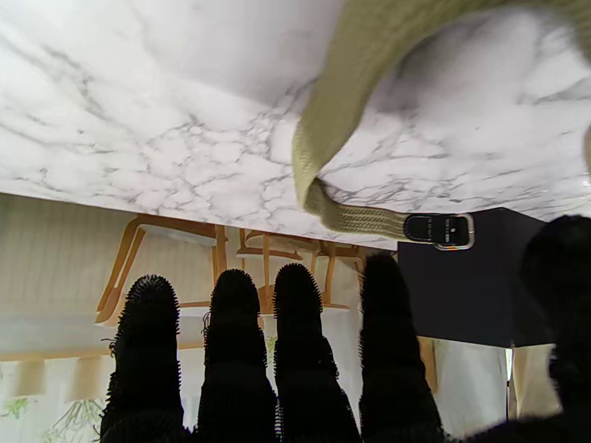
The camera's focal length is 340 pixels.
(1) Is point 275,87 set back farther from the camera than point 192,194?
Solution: nope
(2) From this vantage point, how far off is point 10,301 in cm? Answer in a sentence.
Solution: It's 40.0 cm away.
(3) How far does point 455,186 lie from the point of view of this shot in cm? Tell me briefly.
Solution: Maybe 29.7 cm.
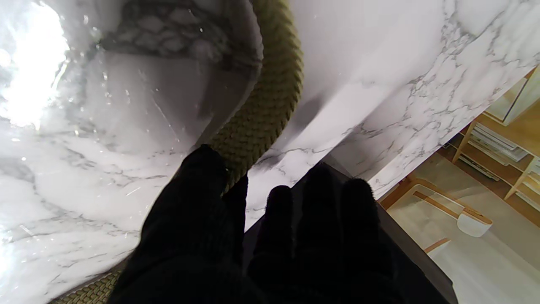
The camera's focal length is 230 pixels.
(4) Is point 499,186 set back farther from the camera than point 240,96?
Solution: yep
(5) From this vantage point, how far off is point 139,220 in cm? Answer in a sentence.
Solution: It's 15.0 cm away.
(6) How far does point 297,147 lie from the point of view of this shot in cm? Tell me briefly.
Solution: Maybe 18.1 cm.
